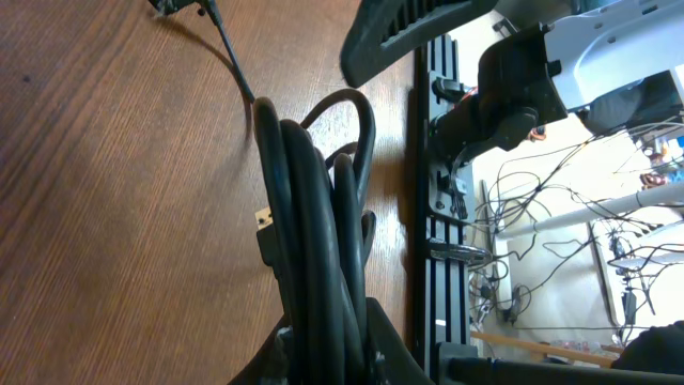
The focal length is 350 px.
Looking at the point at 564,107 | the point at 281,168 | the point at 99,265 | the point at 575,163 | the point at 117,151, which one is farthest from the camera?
the point at 575,163

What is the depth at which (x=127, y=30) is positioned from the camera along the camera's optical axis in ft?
1.007

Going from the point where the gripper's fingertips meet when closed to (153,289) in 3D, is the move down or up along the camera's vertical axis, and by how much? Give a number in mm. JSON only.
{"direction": "down", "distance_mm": 37}

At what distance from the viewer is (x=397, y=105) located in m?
0.442

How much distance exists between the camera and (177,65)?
319 mm

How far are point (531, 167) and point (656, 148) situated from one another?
1.386m

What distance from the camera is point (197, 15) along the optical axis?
346mm

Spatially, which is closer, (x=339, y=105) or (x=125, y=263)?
(x=125, y=263)

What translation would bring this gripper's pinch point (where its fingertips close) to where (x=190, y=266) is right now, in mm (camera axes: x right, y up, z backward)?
(-118, -24, -175)

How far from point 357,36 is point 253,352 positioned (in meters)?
0.253

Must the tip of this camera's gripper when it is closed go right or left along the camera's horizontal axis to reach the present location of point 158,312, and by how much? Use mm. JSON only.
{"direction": "left", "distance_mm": 133}

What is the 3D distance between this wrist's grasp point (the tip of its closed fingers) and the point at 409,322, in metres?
0.280

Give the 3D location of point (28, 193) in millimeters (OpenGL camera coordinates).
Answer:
(-217, 0, -237)

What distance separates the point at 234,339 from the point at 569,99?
0.339m

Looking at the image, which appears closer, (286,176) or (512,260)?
(286,176)

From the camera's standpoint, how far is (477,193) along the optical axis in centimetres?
164.9

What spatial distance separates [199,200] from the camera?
0.290m

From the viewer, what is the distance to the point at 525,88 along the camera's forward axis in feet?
0.966

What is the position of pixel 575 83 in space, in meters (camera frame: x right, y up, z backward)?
(0.190, 0.089, -0.281)

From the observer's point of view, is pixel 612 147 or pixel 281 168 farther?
pixel 612 147

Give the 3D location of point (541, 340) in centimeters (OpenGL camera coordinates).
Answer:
(86.6, -64.3, -150.0)

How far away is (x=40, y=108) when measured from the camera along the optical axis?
256 mm

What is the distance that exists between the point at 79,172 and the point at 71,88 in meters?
0.072

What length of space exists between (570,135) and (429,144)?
7.292ft

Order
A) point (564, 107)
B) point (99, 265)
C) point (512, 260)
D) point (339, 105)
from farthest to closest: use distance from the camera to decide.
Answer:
point (512, 260)
point (339, 105)
point (564, 107)
point (99, 265)

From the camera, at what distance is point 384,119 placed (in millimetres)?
423

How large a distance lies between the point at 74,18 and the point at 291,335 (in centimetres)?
35.3
